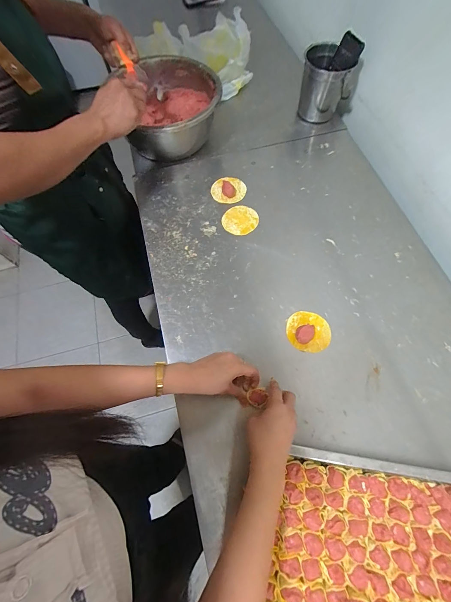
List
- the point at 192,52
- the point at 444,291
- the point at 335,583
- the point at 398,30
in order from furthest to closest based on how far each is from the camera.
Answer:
the point at 192,52, the point at 398,30, the point at 444,291, the point at 335,583

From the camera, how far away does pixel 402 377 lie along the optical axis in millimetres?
497

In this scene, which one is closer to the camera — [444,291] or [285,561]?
[285,561]

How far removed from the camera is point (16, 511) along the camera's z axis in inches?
6.63

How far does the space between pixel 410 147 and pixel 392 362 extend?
1.702ft

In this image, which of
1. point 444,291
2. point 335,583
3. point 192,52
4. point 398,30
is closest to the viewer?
point 335,583

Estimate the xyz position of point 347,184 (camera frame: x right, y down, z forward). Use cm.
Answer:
(30.3, -29.0, 68.1)

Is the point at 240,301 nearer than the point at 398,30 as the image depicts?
Yes

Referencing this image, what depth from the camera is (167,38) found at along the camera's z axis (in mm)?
758

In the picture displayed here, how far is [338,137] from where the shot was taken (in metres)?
0.732

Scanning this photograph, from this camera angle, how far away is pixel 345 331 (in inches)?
21.28

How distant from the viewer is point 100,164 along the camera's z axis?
0.636 metres

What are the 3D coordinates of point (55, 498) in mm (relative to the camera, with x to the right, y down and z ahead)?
(-117, 136, 189)

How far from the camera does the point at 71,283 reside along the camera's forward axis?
4.751ft

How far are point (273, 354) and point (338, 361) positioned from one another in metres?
0.123

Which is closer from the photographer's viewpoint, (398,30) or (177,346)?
(177,346)

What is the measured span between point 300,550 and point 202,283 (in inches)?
18.14

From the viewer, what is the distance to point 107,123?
498 millimetres

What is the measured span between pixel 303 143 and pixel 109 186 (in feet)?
1.704

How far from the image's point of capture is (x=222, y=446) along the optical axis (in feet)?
1.516

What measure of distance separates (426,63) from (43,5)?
827mm

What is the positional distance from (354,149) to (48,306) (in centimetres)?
154.1

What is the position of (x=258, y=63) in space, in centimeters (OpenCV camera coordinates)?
(10.1, -72.9, 84.3)
